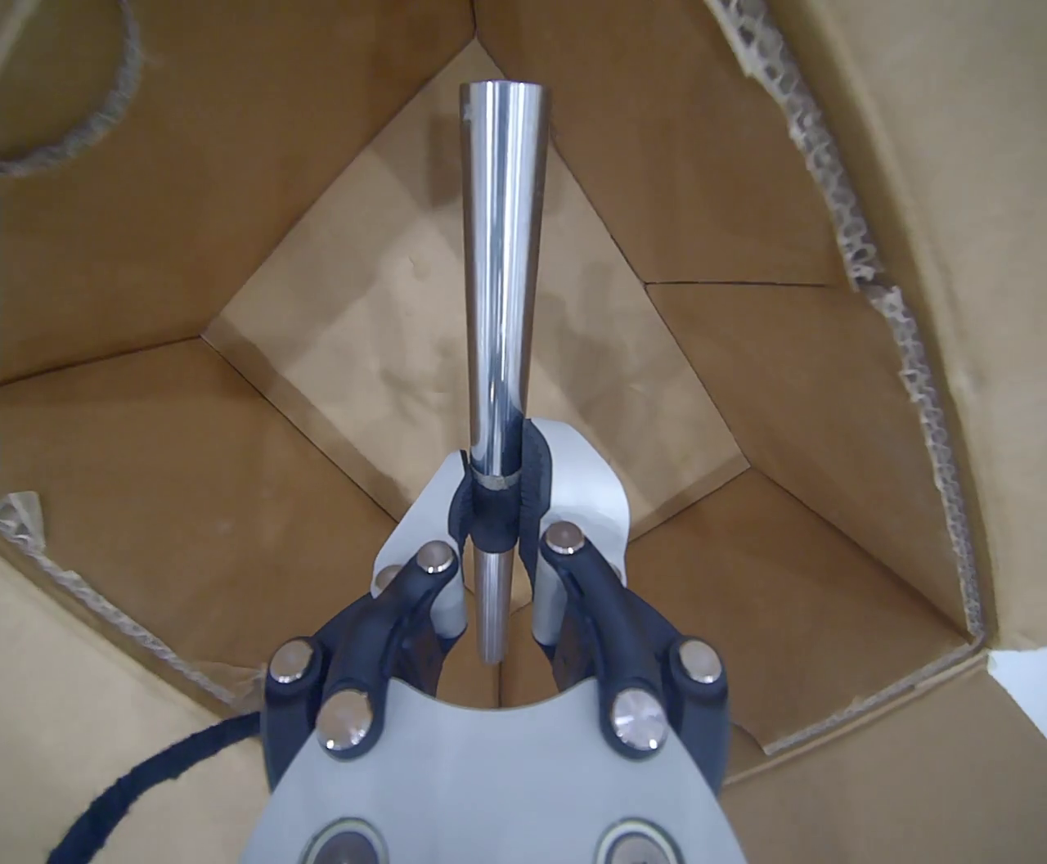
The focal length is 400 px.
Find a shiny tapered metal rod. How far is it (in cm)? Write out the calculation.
Position in the image: (497, 311)
Opposite edges: (503, 80), (512, 548)
Size in pixels = sqrt((512 - 503)^2 + (548 - 80)^2) = 468 px
True size ≈ 11.8 cm
Depth = focal length * true size / size in pixels = 400 * 11.8 / 468 = 10.1 cm
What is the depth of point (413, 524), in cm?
9.7
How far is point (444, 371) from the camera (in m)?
0.237
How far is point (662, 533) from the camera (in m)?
0.272
